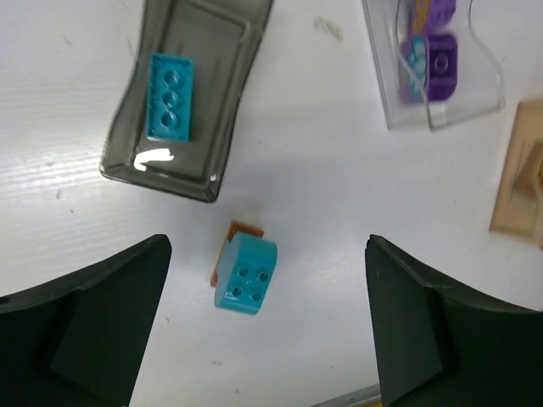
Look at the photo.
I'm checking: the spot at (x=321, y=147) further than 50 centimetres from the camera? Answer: nope
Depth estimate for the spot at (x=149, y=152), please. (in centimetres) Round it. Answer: It's roughly 28 centimetres from the lens.
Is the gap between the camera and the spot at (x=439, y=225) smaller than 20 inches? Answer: yep
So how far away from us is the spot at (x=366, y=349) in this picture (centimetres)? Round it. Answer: It's roughly 37 centimetres from the lens.
